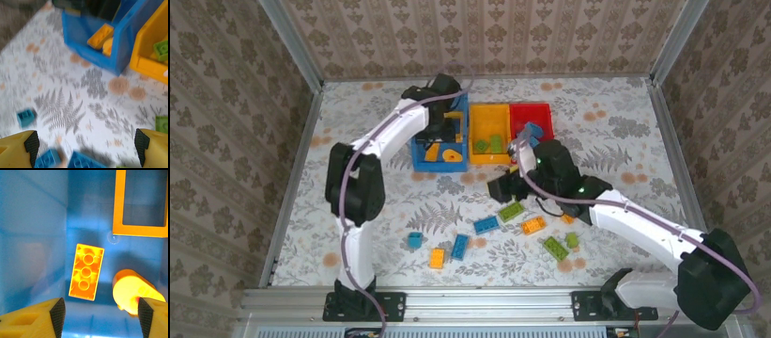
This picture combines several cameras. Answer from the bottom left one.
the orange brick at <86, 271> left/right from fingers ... 17 mm to the left
